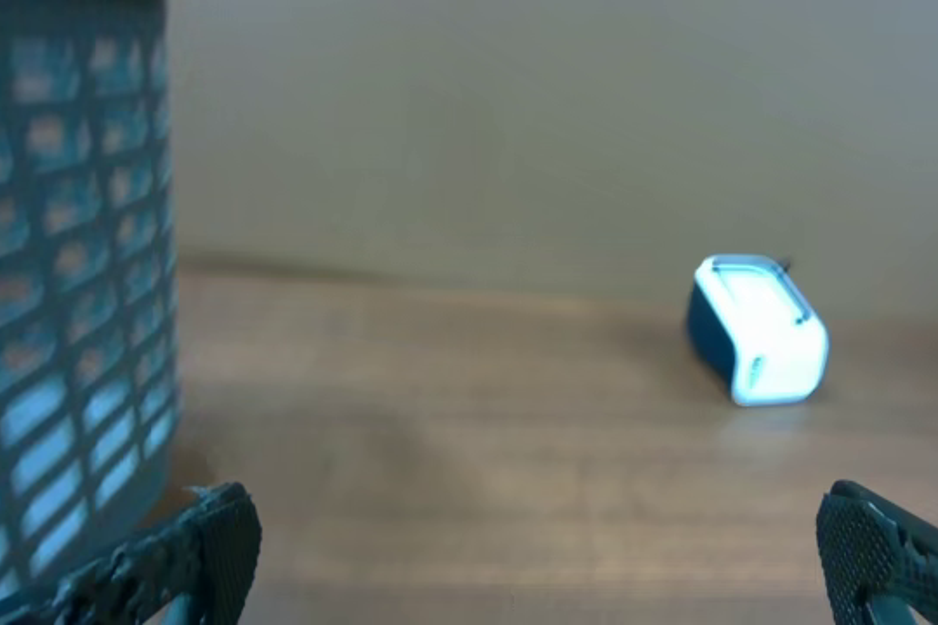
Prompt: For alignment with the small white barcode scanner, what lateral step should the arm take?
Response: Right by 7.0 inches.

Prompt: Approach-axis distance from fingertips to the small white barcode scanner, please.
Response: 13.8 inches.

